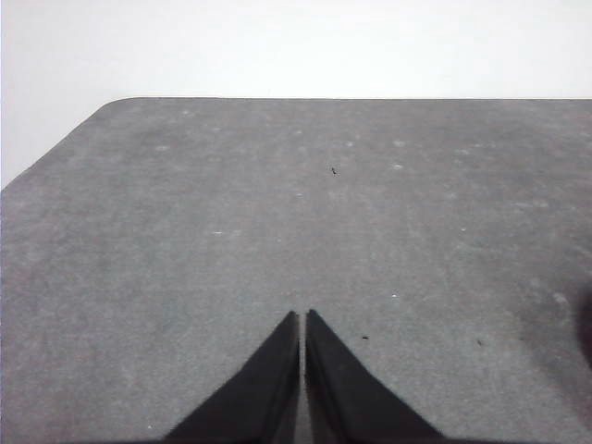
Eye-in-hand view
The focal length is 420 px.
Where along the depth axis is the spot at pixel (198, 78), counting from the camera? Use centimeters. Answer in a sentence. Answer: The estimated depth of the spot at pixel (198, 78) from the camera is 69.2 centimeters.
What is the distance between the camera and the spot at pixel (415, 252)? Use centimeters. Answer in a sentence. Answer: The spot at pixel (415, 252) lies at roughly 35.1 centimeters from the camera.
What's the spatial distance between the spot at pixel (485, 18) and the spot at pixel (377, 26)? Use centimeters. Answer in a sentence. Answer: The distance separating the spot at pixel (485, 18) and the spot at pixel (377, 26) is roughly 16.8 centimeters.
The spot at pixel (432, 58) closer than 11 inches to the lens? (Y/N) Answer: N
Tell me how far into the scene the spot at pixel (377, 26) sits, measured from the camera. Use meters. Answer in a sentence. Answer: From where the picture was taken, the spot at pixel (377, 26) is about 0.659 meters away.
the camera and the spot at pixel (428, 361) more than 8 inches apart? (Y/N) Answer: Y
